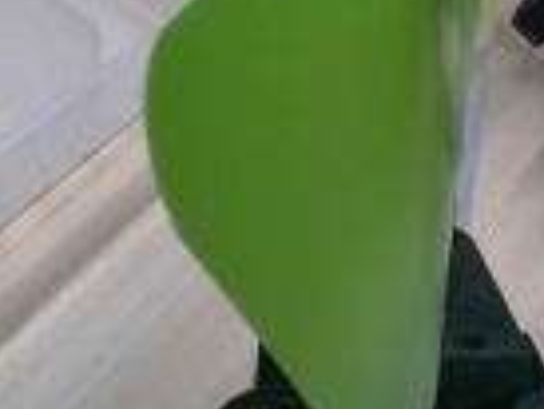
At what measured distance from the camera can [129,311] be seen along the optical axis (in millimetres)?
290

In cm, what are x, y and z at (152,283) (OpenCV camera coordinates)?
(-4.1, 2.8, 29.9)

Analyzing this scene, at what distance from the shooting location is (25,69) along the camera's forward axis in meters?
0.323

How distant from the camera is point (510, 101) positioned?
0.407 metres

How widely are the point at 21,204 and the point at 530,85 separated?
24.8cm

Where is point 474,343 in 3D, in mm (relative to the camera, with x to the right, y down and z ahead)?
(21, 14, 87)

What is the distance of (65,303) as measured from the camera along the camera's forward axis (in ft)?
0.943

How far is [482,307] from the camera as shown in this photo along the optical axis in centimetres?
9.4

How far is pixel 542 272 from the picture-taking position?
13.32 inches

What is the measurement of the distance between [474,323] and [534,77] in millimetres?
359

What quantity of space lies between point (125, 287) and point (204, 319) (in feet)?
0.096

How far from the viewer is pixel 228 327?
29.3cm

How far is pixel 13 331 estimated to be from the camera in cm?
27.7

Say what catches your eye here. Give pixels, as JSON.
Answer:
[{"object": "green bag", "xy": [327, 148]}]
